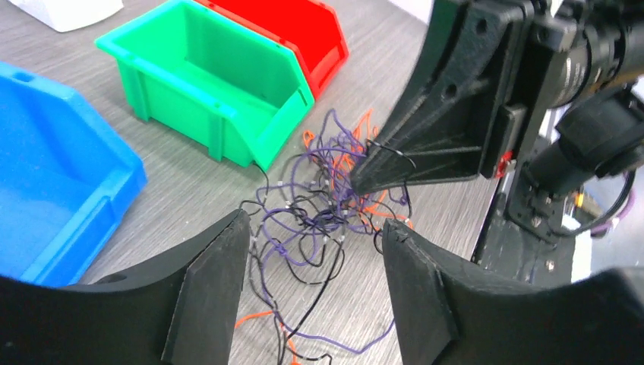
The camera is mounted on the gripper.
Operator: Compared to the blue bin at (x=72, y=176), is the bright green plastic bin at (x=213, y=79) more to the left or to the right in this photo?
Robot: Right
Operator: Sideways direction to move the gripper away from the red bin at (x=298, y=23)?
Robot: Right
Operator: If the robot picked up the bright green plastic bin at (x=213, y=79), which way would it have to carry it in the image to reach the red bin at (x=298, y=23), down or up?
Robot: Up
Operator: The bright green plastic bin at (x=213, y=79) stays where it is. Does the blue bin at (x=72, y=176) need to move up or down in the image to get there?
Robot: Up
